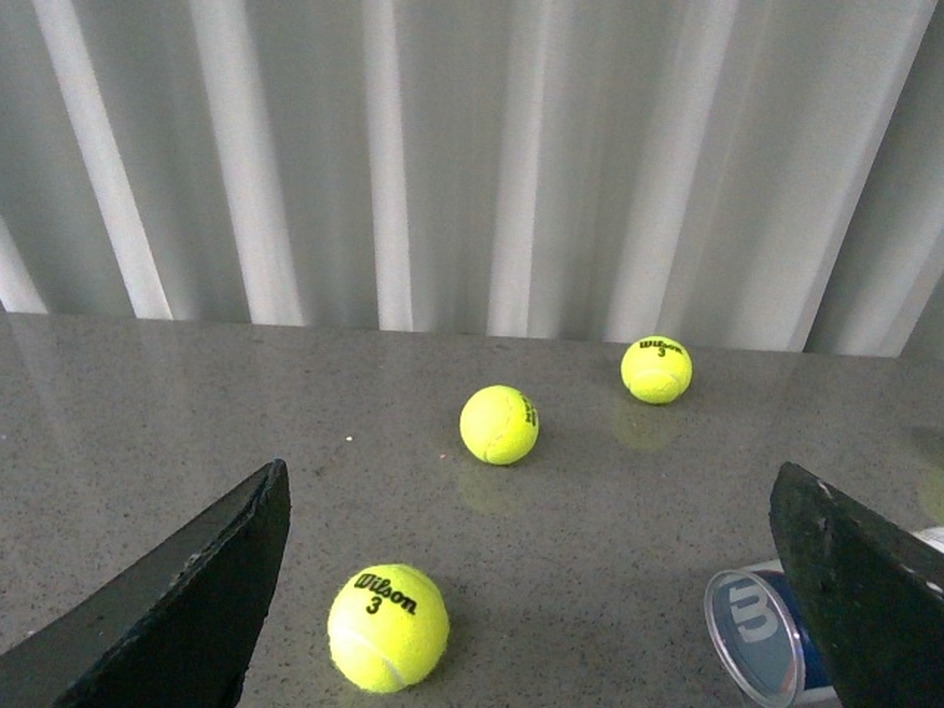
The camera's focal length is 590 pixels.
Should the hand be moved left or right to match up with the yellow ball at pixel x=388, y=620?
Left, judging by the image.

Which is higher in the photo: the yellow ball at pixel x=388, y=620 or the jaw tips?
In the photo, the jaw tips appear higher than the yellow ball at pixel x=388, y=620.

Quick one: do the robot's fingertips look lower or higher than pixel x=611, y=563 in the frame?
In the frame, the robot's fingertips appear higher than pixel x=611, y=563.

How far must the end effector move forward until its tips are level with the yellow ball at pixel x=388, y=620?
Around 12.6 cm to go.

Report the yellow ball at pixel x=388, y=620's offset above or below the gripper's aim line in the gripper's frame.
A correction of 20.8 cm down.

